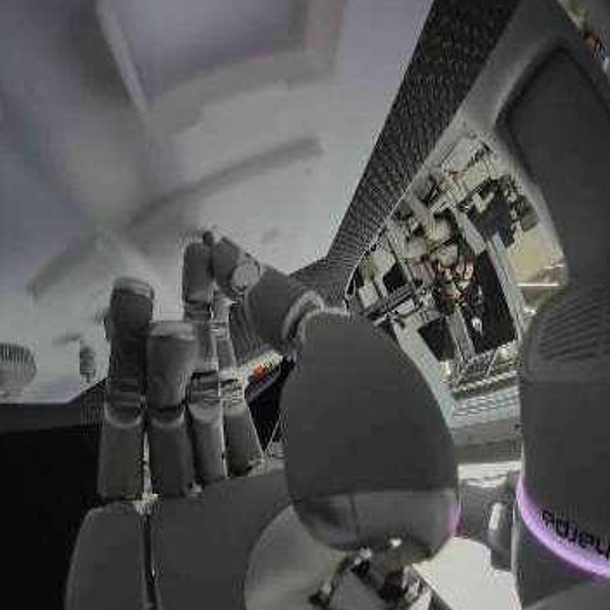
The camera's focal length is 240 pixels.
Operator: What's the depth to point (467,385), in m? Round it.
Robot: 2.74 m
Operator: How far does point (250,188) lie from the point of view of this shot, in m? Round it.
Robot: 0.13 m
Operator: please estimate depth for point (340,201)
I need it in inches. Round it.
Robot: 8 in
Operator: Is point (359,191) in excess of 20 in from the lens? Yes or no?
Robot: no
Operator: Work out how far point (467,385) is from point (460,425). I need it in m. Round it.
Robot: 0.48 m
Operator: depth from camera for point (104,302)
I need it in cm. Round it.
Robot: 12 cm
